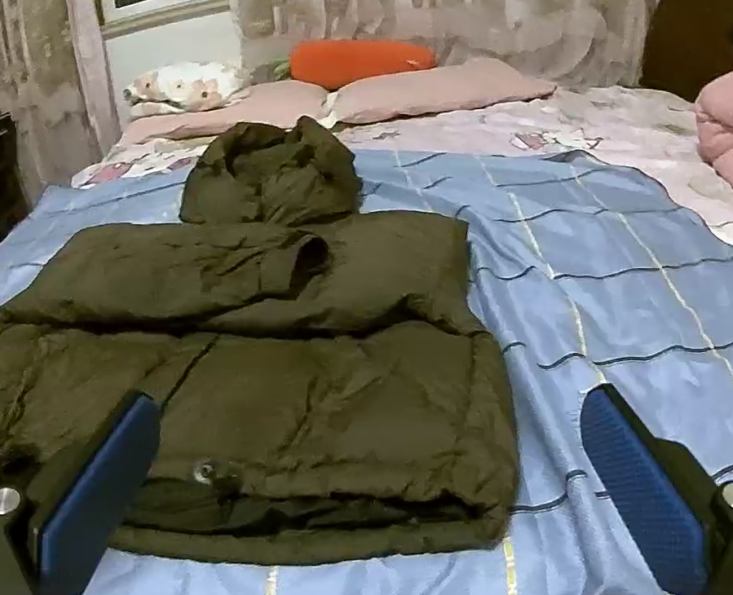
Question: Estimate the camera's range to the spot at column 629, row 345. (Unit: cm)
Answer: Roughly 46.0 centimetres from the viewpoint.

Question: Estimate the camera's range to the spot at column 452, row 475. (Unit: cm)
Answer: Roughly 29.7 centimetres from the viewpoint.

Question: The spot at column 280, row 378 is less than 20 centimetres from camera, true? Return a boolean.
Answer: False

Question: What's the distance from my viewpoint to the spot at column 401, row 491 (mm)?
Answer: Roughly 294 millimetres.

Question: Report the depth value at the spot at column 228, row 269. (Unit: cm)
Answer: It's about 51.0 centimetres away.

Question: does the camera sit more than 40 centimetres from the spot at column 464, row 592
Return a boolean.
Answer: False

